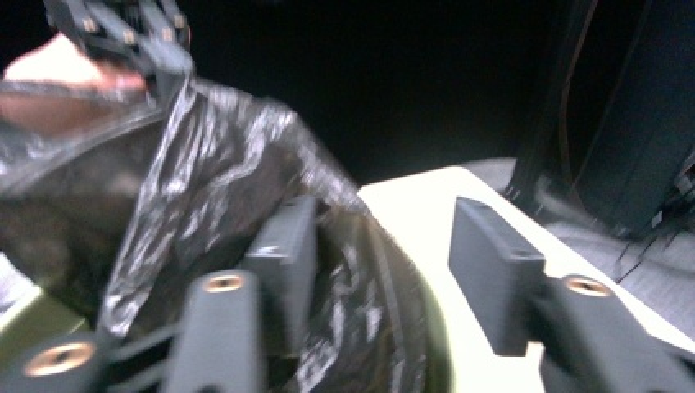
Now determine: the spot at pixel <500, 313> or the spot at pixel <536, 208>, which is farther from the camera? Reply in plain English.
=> The more distant is the spot at pixel <536, 208>.
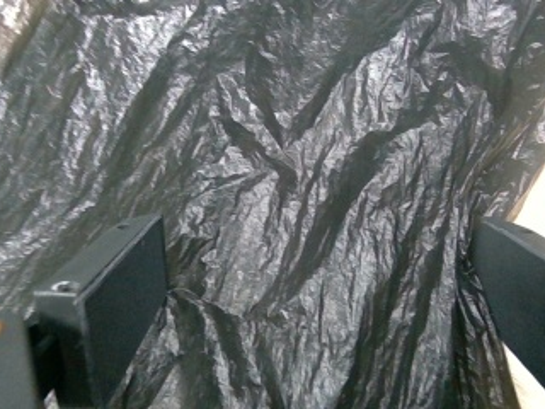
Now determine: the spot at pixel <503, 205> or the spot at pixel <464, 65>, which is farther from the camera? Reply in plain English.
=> The more distant is the spot at pixel <464, 65>.
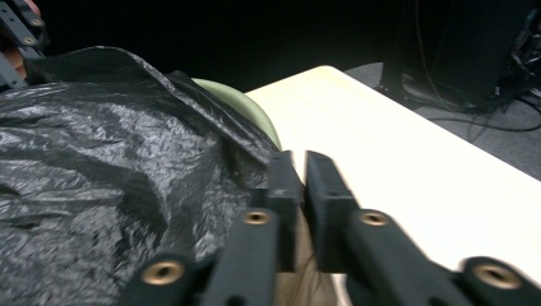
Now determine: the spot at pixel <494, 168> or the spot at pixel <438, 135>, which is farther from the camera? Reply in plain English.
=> The more distant is the spot at pixel <438, 135>.
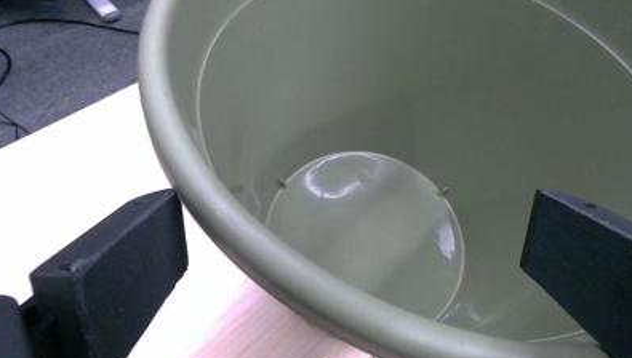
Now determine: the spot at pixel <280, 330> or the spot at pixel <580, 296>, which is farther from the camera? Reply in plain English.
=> The more distant is the spot at pixel <280, 330>.
